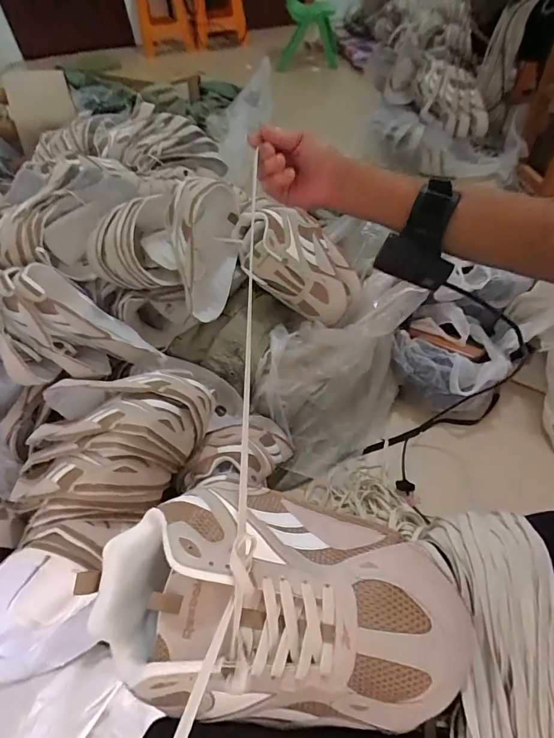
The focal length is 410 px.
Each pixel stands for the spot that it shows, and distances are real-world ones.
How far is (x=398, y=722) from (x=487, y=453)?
2.113 ft

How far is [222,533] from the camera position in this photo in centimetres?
31.1

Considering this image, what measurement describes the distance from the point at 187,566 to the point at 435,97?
1912 mm

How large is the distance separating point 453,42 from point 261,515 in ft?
9.262

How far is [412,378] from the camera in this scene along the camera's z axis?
0.853 m

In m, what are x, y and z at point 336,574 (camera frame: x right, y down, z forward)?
(0.042, 0.147, 0.294)

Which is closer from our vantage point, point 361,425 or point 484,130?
point 361,425

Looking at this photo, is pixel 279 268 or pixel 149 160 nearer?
pixel 279 268

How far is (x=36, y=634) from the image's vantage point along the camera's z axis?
623 mm

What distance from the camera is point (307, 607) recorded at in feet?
0.926

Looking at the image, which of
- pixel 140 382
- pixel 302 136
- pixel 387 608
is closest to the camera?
pixel 387 608

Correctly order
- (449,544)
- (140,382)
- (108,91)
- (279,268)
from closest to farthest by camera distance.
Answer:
1. (449,544)
2. (140,382)
3. (279,268)
4. (108,91)

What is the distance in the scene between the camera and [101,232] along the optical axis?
0.740 m

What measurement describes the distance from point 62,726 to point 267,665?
1.551ft

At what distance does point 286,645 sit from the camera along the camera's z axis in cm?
27.6

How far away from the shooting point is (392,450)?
83.6 cm

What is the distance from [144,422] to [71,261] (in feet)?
1.486

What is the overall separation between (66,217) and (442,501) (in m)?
0.948

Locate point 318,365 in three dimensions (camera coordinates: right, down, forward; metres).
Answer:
(0.082, -0.008, 0.819)

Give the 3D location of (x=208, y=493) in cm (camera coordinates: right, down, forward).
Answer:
(-5.9, 10.7, 35.3)

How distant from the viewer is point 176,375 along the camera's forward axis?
68.1 cm

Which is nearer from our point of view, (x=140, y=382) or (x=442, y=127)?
(x=140, y=382)

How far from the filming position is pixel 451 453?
2.722 ft
